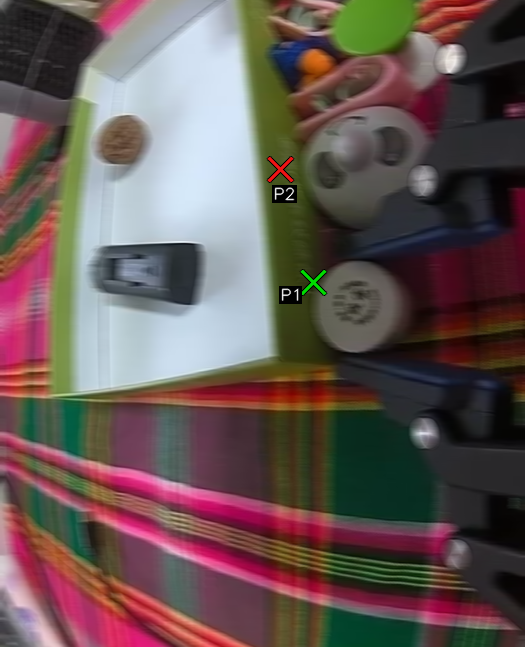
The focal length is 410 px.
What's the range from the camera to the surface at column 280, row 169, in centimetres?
12.7

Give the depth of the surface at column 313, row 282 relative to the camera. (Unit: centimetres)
12.8

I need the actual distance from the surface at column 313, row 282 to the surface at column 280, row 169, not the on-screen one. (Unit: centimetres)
3.9

